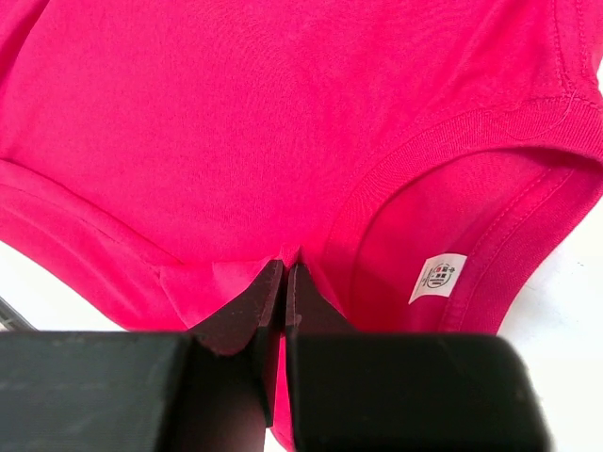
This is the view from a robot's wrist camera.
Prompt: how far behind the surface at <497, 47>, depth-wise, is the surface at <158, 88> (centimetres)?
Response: 8.2 centimeters

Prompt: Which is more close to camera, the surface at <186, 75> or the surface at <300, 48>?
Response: the surface at <300, 48>

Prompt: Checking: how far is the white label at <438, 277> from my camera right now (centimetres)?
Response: 19.2 centimeters

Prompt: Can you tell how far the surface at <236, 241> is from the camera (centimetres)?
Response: 24.6 centimeters

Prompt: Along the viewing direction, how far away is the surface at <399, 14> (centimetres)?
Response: 17.6 centimeters

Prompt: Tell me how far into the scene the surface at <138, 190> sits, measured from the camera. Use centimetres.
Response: 27.1 centimeters

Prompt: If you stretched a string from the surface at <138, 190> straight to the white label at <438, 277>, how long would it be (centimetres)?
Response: 21.5 centimeters

